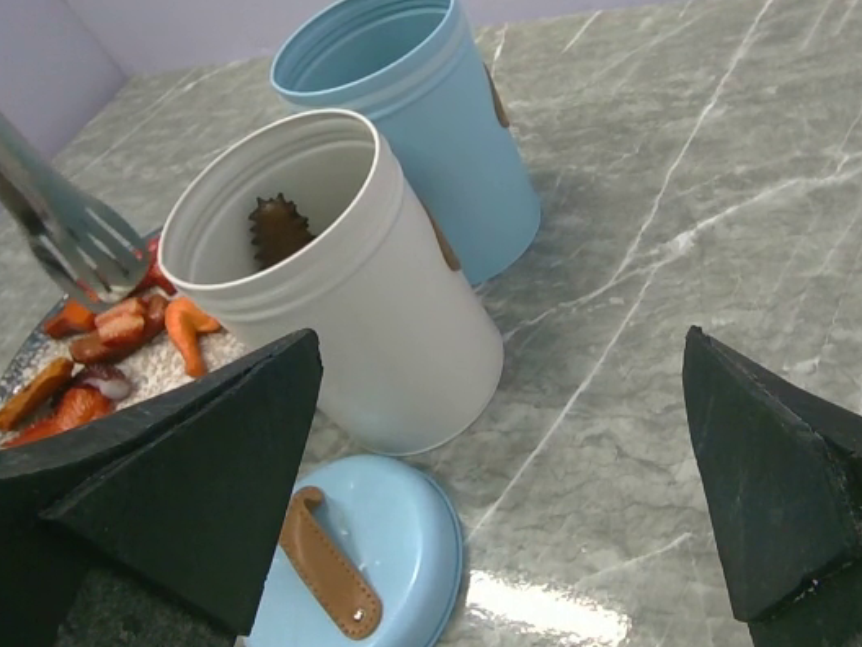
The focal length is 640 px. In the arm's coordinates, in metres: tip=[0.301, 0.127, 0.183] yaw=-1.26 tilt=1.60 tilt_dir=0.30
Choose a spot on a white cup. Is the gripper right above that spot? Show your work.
White cup: at (412, 348)
Spot straight below the gripper: (641, 570)
Offset right in the image ≈ -0.082 m
Offset up in the image ≈ 0.082 m
Image right, in the arm's axes = (cos(yaw), sin(yaw)) = (cos(-1.26), sin(-1.26)) = (0.306, -0.952)
Image up, in the arm's axes = (-sin(yaw), cos(yaw)) = (0.952, 0.306)
Move = offset right × image right + offset up × image up = -0.082 × (0.306, -0.952) + 0.082 × (0.952, 0.306) = (0.053, 0.103) m
Target = tip + move = (0.301, 0.127) + (0.053, 0.103) = (0.354, 0.230) m
Length of the move = √(0.053² + 0.103²) = 0.116 m
Lined up (within 0.02 m)? 0.116 ≥ 0.02, so no
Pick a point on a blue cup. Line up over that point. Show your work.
Blue cup: at (418, 54)
Spot straight below the gripper: (641, 570)
Offset right in the image ≈ -0.054 m
Offset up in the image ≈ 0.192 m
Image right, in the arm's axes = (cos(yaw), sin(yaw)) = (cos(-1.26), sin(-1.26)) = (0.306, -0.952)
Image up, in the arm's axes = (-sin(yaw), cos(yaw)) = (0.952, 0.306)
Move = offset right × image right + offset up × image up = -0.054 × (0.306, -0.952) + 0.192 × (0.952, 0.306) = (0.166, 0.110) m
Target = tip + move = (0.301, 0.127) + (0.166, 0.110) = (0.467, 0.237) m
Length of the move = √(0.166² + 0.110²) = 0.199 m
Already lined up (within 0.02 m)? 0.199 ≥ 0.02, so no
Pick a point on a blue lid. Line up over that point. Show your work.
Blue lid: at (389, 517)
Spot straight below the gripper: (641, 570)
Offset right in the image ≈ -0.110 m
Offset up in the image ≈ 0.025 m
Image right, in the arm's axes = (cos(yaw), sin(yaw)) = (cos(-1.26), sin(-1.26)) = (0.306, -0.952)
Image up, in the arm's axes = (-sin(yaw), cos(yaw)) = (0.952, 0.306)
Move = offset right × image right + offset up × image up = -0.110 × (0.306, -0.952) + 0.025 × (0.952, 0.306) = (-0.010, 0.112) m
Target = tip + move = (0.301, 0.127) + (-0.010, 0.112) = (0.291, 0.239) m
Length of the move = √((-0.010)² + 0.112²) = 0.112 m
Already lined up (within 0.02 m)? 0.112 ≥ 0.02, so no
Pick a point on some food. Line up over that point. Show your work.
Food: at (56, 376)
Spot straight below the gripper: (641, 570)
Offset right in the image ≈ -0.371 m
Offset up in the image ≈ 0.142 m
Image right, in the arm's axes = (cos(yaw), sin(yaw)) = (cos(-1.26), sin(-1.26)) = (0.306, -0.952)
Image up, in the arm's axes = (-sin(yaw), cos(yaw)) = (0.952, 0.306)
Move = offset right × image right + offset up × image up = -0.371 × (0.306, -0.952) + 0.142 × (0.952, 0.306) = (0.022, 0.397) m
Target = tip + move = (0.301, 0.127) + (0.022, 0.397) = (0.323, 0.524) m
Length of the move = √(0.022² + 0.397²) = 0.398 m
Already lined up (within 0.02 m)? 0.398 ≥ 0.02, so no
